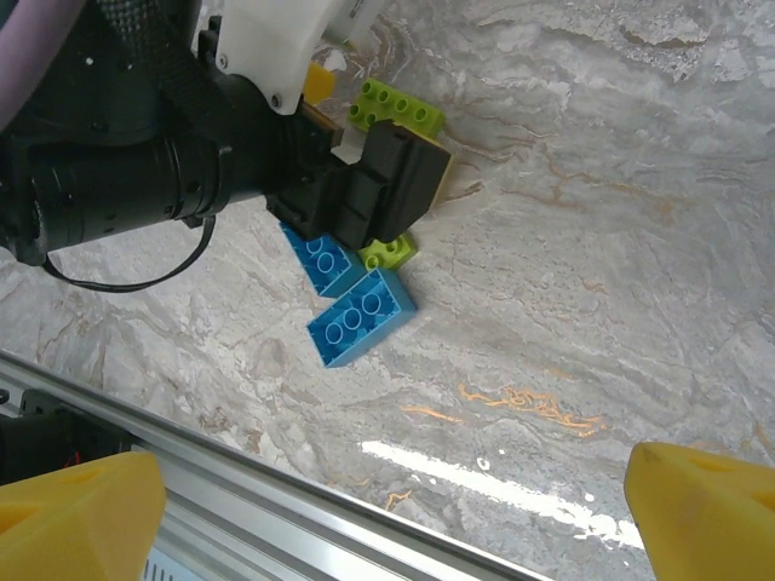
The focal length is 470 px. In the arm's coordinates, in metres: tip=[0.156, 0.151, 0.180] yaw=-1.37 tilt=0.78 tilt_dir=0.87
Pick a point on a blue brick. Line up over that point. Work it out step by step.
Blue brick: pixel (375, 308)
Going straight down, the gripper lands at: (571, 399)
Error right in the image: about -0.106 m
Error up in the image: about 0.052 m
Image right, in the arm's axes = (cos(yaw), sin(yaw)) = (cos(-1.37), sin(-1.37)) = (0.199, -0.980)
Image up, in the arm's axes = (-sin(yaw), cos(yaw)) = (0.980, 0.199)
Move = error right * image right + error up * image up = -0.106 * (0.199, -0.980) + 0.052 * (0.980, 0.199) = (0.030, 0.114) m
Target = tip + move = (0.156, 0.151) + (0.030, 0.114) = (0.186, 0.265) m
Distance to move = sqrt(0.030^2 + 0.114^2) = 0.118 m
Already lined up (within 0.02 m)? 0.118 >= 0.02, so no
